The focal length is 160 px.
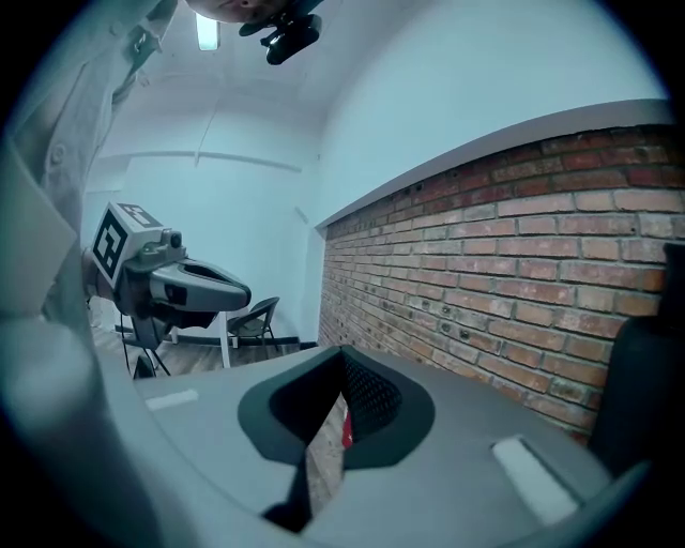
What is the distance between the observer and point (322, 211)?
1.446m

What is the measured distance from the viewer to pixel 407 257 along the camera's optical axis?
722 millimetres

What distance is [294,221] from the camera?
67.49 inches

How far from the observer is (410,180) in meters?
0.611

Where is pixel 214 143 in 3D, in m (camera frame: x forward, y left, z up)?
(1.265, 1.474, 1.422)

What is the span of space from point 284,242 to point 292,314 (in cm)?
82.1

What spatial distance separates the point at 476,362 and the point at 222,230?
210.1 cm

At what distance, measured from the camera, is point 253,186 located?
1510mm

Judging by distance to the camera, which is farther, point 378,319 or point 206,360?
point 206,360

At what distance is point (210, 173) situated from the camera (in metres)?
1.306

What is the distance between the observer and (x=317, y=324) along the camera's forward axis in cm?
182.5

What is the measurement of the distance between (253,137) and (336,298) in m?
2.057

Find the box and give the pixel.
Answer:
(347, 427)

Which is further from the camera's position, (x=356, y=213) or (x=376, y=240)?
(x=356, y=213)

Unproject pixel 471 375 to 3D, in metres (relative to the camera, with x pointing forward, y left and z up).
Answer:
(0.389, -0.422, -0.353)

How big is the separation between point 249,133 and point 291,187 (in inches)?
35.14

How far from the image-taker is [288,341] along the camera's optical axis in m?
1.778

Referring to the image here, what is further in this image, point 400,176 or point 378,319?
point 378,319
